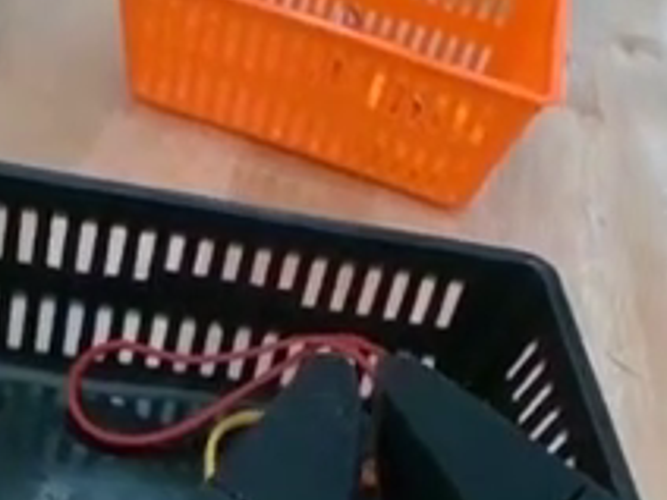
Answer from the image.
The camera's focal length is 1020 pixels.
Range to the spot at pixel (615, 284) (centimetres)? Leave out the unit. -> 36.0
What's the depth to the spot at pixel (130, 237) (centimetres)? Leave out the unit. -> 24.1
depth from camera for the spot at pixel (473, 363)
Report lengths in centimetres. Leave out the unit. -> 26.9
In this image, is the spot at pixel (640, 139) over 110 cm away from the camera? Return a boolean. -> false
